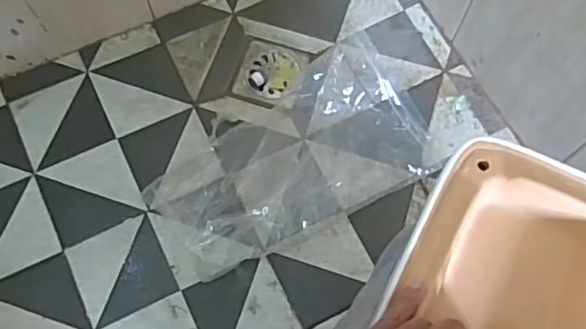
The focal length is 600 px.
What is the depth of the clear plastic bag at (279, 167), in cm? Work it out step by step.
Edges: (176, 234), (405, 86)
Physical size ≈ 38.3 cm
Size in the image = √((405 − 176)² + (234 − 86)²) = 273 px
Depth = focal length × physical size ÷ size in the image = 600 × 38.3 ÷ 273 = 84.2 cm
